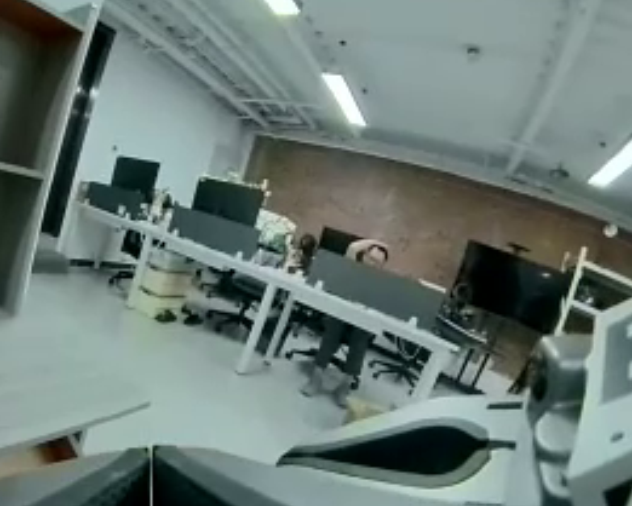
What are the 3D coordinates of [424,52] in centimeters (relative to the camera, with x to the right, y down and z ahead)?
(101.2, -164.3, 313.1)

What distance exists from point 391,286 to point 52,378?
6.882 ft

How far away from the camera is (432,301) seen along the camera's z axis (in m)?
2.272

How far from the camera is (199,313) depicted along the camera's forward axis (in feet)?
11.008

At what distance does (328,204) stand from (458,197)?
1.687 metres

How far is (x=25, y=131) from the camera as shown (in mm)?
523

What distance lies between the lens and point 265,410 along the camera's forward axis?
2.101 metres

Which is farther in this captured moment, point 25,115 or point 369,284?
point 369,284

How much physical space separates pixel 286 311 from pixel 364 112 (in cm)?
288.7

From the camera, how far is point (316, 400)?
8.550 feet

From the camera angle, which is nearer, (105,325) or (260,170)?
(105,325)

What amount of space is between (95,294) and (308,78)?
3.260 meters

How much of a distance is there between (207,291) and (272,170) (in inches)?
84.47

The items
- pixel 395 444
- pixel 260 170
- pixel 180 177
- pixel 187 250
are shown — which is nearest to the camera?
pixel 395 444

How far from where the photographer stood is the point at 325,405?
2598mm

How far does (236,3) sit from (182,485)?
3540 mm

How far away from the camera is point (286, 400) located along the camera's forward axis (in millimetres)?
2372

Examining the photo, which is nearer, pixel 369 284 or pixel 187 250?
pixel 369 284

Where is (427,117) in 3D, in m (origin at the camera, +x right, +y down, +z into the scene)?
(1.320, -1.498, 4.378)

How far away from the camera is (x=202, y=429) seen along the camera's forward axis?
159.0 centimetres

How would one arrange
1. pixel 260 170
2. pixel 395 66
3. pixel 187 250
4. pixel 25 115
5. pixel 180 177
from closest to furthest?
1. pixel 25 115
2. pixel 187 250
3. pixel 395 66
4. pixel 180 177
5. pixel 260 170

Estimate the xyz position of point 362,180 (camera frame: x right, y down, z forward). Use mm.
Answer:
(638, -970, 5268)

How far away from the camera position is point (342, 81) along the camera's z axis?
336.2 cm
